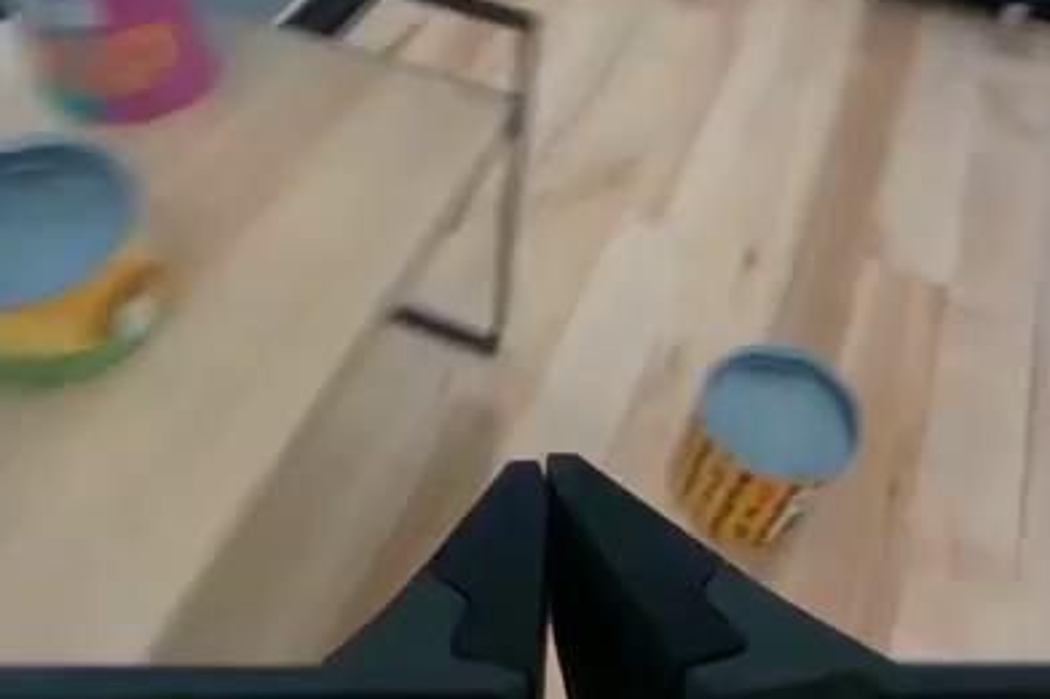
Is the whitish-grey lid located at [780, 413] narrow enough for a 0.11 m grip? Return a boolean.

true

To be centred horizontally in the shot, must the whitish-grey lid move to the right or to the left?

left

